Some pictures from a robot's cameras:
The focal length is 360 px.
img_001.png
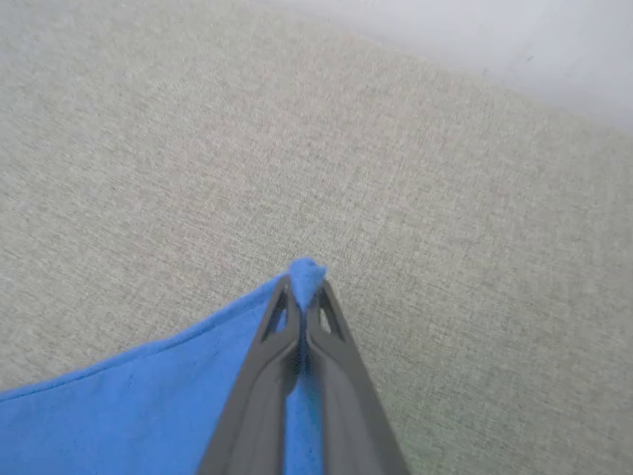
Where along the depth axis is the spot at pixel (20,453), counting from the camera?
0.128 meters
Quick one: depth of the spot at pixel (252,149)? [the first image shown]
0.188 meters
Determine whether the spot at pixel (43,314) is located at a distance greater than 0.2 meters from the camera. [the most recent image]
nope
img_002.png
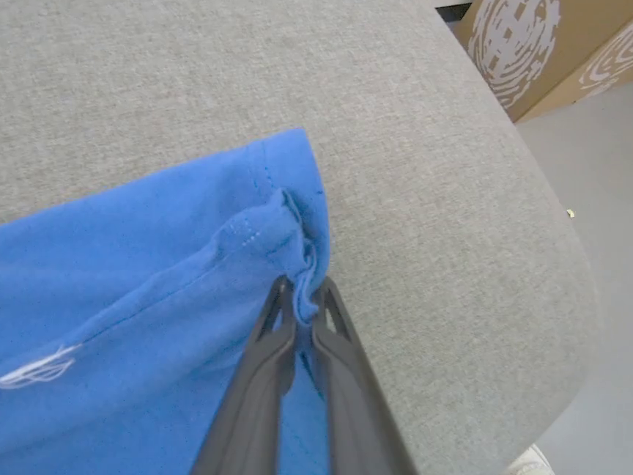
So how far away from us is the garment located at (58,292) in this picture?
0.125 meters
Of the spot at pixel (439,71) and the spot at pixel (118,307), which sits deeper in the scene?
the spot at pixel (439,71)
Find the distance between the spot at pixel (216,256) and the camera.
0.131 meters
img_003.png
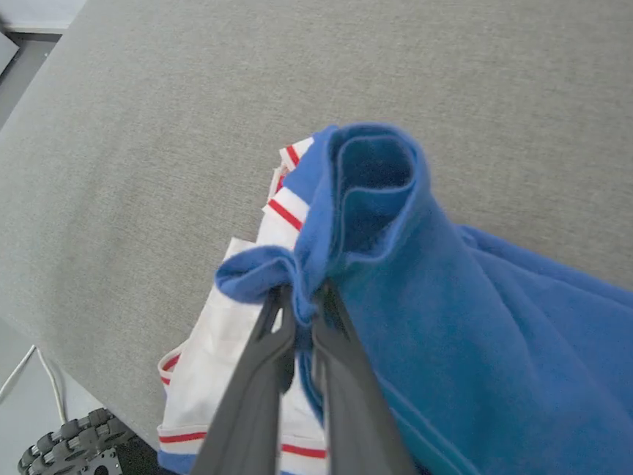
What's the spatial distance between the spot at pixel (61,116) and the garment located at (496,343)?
0.428 meters
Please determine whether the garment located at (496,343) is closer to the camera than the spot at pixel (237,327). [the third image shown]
yep
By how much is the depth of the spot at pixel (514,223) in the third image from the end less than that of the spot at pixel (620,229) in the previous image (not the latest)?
0.504 meters
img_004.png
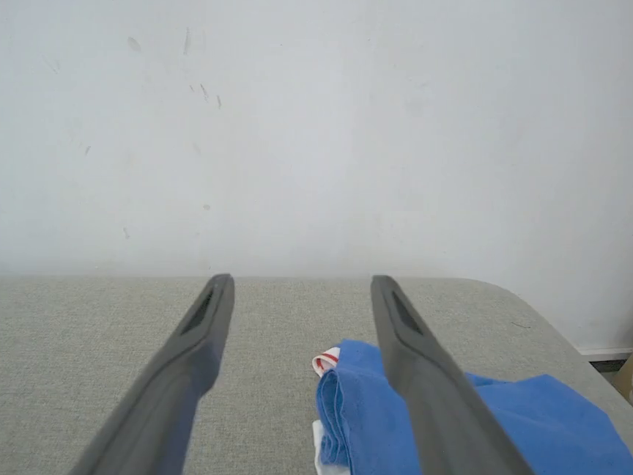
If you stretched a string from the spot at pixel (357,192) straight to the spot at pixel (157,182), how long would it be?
0.294 meters
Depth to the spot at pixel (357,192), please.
0.553 meters
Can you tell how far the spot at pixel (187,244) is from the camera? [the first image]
0.166 meters
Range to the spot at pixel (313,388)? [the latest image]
0.305 meters
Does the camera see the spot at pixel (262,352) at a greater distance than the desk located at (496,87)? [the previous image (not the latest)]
nope
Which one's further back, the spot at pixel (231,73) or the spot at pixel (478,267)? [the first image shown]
the spot at pixel (231,73)
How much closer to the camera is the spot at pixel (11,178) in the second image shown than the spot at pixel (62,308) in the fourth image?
0.227 meters
